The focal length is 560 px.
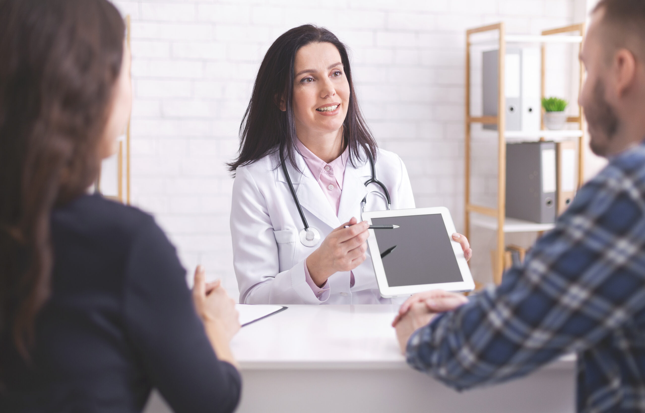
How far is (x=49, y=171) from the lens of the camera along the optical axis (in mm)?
626

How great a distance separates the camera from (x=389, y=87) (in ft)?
9.66

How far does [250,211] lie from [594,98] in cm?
105

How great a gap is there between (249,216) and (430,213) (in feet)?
1.82

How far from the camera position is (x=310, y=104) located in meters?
1.78

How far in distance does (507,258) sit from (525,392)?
1950 mm

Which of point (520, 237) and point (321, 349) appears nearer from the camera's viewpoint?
point (321, 349)

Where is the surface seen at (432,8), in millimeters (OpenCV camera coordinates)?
(583, -1050, 2949)

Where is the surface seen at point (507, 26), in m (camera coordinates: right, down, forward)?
(1.02, -0.99, 3.06)

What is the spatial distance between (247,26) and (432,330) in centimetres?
227

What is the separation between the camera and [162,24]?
274cm

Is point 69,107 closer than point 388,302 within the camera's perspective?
Yes

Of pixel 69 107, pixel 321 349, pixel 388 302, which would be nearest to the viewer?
pixel 69 107

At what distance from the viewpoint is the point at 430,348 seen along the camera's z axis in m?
0.87

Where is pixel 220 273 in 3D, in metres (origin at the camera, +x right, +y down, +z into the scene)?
(-0.53, 0.35, 2.89)

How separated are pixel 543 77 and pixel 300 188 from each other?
2026mm

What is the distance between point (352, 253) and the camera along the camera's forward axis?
1441mm

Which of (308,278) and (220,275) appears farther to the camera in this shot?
(220,275)

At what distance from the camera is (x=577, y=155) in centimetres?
295

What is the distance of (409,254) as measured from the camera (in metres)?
1.34

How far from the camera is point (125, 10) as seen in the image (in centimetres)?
272

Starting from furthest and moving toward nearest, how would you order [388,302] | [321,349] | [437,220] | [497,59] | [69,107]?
[497,59], [388,302], [437,220], [321,349], [69,107]

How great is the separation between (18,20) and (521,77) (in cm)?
253
